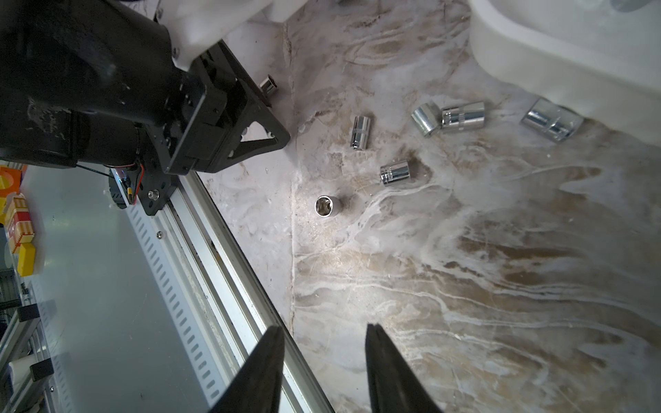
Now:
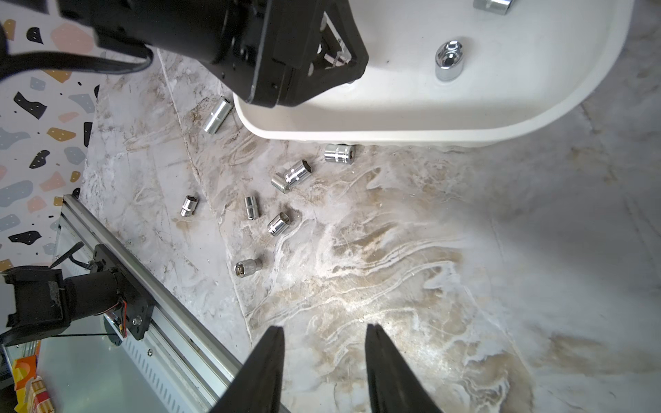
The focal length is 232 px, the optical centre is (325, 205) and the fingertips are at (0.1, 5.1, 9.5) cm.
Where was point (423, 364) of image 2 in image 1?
out of view
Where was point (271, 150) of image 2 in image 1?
[421, 66]
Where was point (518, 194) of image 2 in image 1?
out of view
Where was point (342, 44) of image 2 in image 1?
out of view
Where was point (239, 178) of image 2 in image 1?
[352, 84]
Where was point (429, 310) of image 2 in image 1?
[570, 375]
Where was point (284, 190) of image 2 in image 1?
[427, 133]
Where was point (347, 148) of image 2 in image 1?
[575, 118]
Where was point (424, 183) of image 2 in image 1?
out of view
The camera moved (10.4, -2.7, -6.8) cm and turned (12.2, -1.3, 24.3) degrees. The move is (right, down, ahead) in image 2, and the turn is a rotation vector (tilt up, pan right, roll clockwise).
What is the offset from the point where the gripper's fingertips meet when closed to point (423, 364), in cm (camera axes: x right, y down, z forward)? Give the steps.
Same point in image 1: out of view, so can't triangulate
Depth by eye ~ 19.3 cm
Right of the camera ~ 8.1 cm
Down from the camera ~ 12.4 cm
Offset = (right, down, depth) - fingertips = (8.1, 12.4, 19.3) - (0.1, 5.1, 9.5) = (8.0, 7.3, 9.8) cm
Is that point where the fingertips would close? no
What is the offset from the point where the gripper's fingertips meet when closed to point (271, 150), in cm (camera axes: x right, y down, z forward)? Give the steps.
Same point in image 1: (421, 66)
Lens distortion: small
Without the rotation = (421, 66) rotated by (-12.2, 1.3, -24.3) degrees = (367, 100)
Disparity in x = 367 - 271 = 96 px
Pixels from centre = 367 - 325 = 42 px
Depth = (focal length * move right - pixels from centre * move ahead) / disparity = (232 * 10.4 - 42 * (-6.8)) / 96 = (2412.8 - (-285.6)) / 96 = 2698.4 / 96 = 28.1 cm
Right of the camera ~ -6.6 cm
Down from the camera ~ -6.2 cm
Offset = (right, down, depth) - fingertips = (-6.6, -6.2, 28.1) - (0.1, 5.1, 9.5) = (-6.7, -11.3, 18.6) cm
Is that point where the fingertips would close? no
